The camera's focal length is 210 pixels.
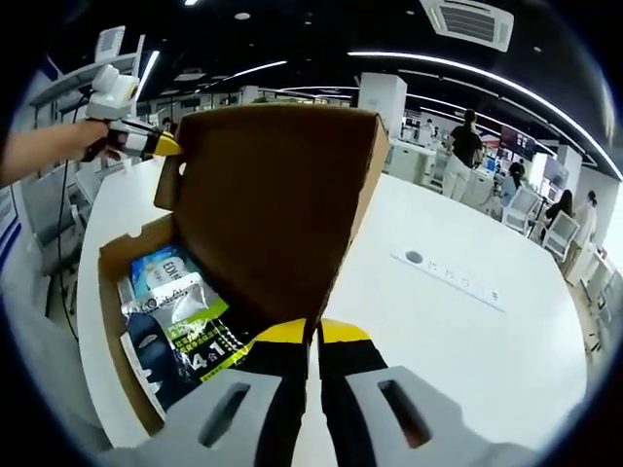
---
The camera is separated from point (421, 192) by 30 in.
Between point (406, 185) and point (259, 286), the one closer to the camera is point (259, 286).
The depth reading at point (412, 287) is 12 in.
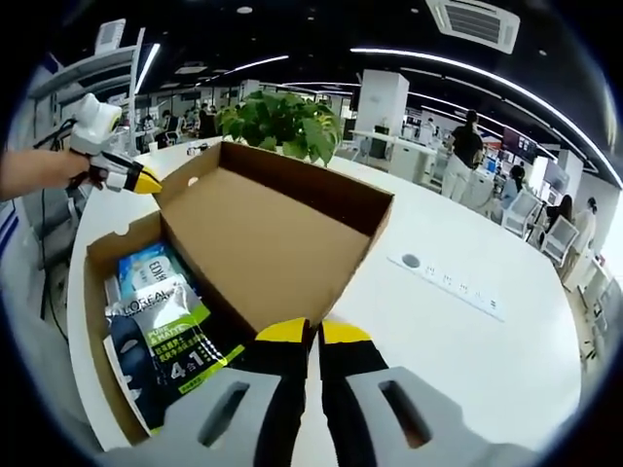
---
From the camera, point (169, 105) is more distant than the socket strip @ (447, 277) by 156 in.
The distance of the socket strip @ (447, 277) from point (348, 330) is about 14 in.
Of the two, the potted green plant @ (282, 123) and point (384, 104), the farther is point (384, 104).
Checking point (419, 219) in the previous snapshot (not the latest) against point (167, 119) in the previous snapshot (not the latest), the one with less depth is point (419, 219) in the previous snapshot (not the latest).
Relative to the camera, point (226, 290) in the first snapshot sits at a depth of 8 in.
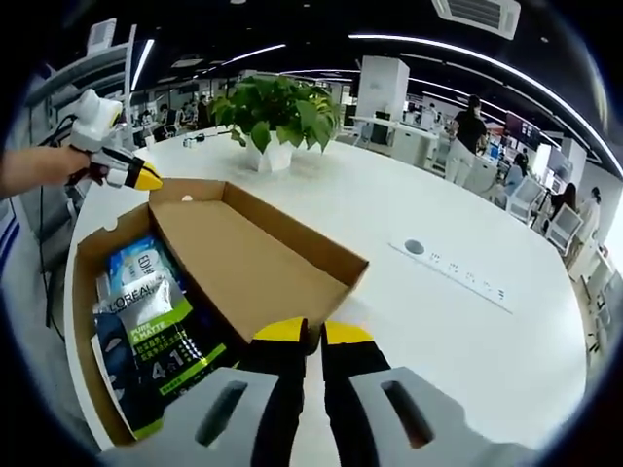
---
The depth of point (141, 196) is 17 in.
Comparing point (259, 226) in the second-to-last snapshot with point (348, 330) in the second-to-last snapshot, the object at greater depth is point (259, 226) in the second-to-last snapshot.
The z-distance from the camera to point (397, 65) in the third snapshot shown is 141 in.
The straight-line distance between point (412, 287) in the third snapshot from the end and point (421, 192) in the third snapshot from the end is 24 in.
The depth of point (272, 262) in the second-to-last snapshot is 7 in.
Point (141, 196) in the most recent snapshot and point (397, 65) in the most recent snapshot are 226 in apart.
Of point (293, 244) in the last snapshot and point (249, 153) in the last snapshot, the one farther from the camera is point (249, 153) in the last snapshot.
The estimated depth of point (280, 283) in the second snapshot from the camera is 7 in.
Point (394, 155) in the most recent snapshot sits 107 in from the camera.
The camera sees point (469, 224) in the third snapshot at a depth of 17 in.
